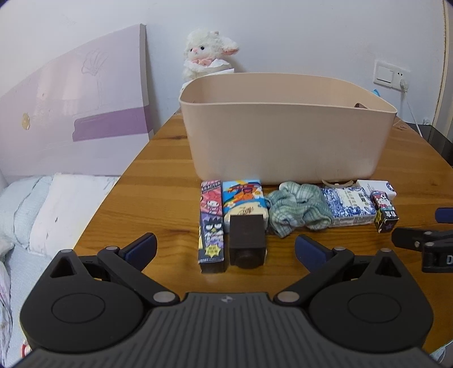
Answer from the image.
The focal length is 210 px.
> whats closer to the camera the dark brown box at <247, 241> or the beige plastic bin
The dark brown box.
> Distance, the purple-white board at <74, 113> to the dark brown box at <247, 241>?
855 millimetres.
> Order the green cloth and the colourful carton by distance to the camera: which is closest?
The green cloth.
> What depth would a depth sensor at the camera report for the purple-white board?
648 millimetres.
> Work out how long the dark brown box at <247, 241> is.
52 millimetres.
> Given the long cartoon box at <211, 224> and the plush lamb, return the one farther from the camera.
The plush lamb.
